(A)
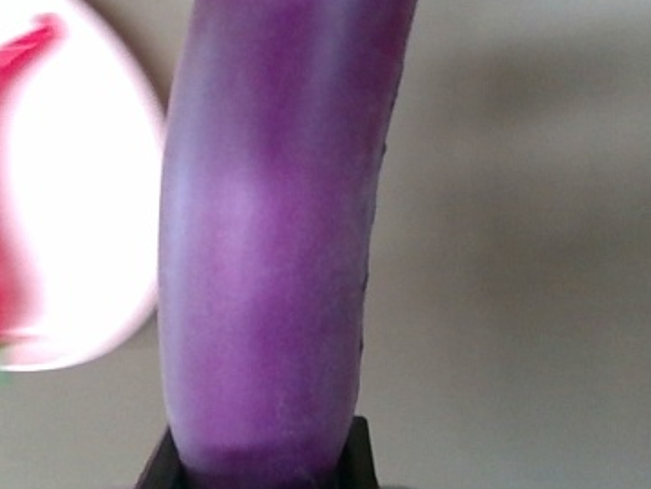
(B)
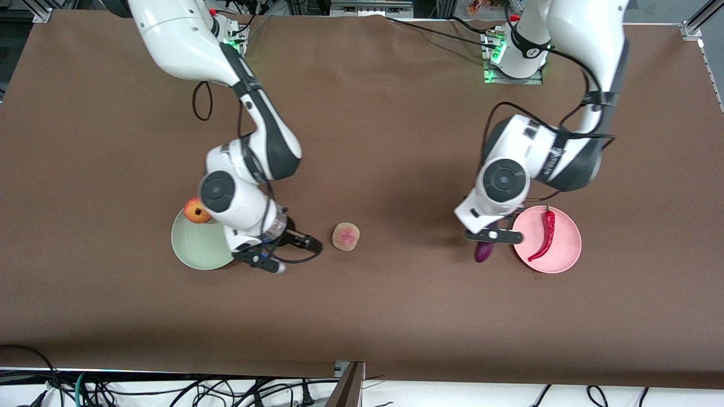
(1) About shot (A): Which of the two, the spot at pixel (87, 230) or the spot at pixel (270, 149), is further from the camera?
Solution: the spot at pixel (87, 230)
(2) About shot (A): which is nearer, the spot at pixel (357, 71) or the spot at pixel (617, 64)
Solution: the spot at pixel (357, 71)
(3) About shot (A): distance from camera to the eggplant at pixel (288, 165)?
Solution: 10.2 cm
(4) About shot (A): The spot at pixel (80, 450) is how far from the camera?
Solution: 39.4 cm
